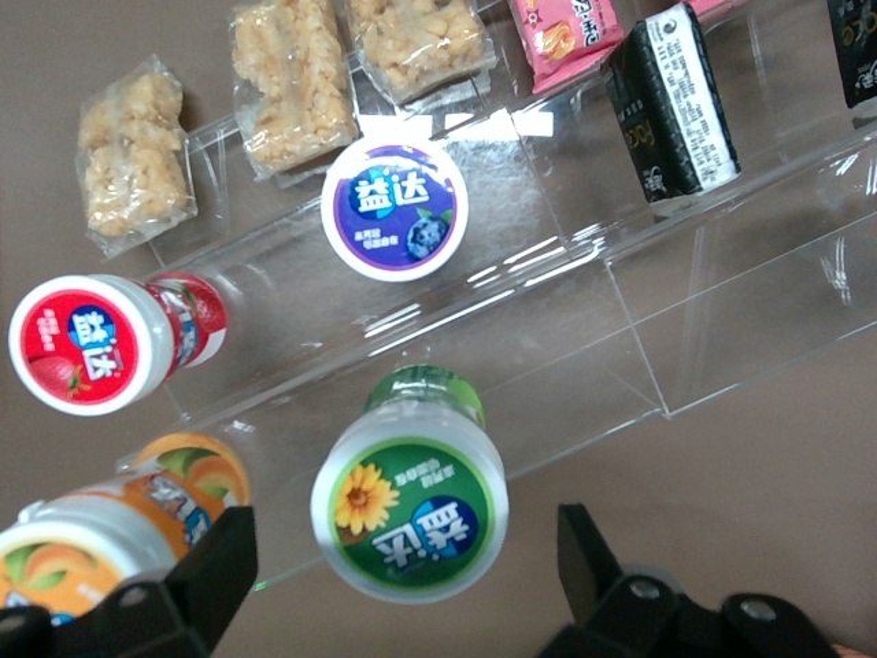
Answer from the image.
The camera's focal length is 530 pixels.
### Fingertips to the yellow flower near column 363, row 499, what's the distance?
approximately 1.9 cm

